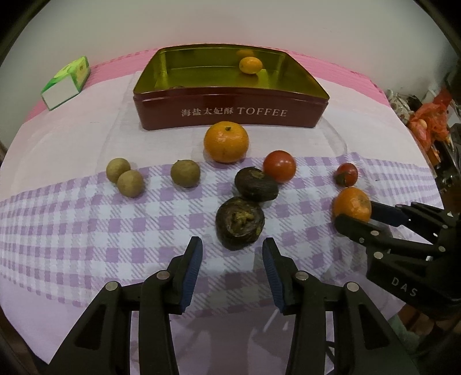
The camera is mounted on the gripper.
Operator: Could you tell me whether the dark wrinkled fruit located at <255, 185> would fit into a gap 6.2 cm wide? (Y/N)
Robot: Y
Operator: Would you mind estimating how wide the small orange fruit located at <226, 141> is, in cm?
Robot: 4.0
